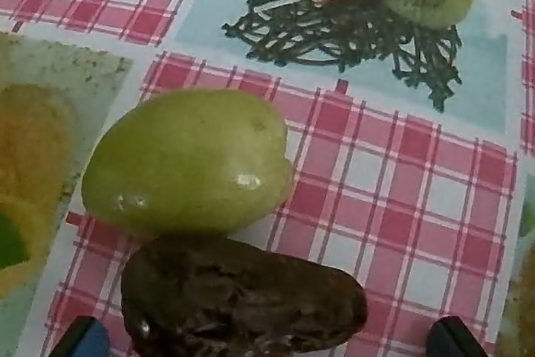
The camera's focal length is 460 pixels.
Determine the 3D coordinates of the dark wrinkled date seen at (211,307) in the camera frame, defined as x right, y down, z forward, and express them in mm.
(-10, 21, 85)
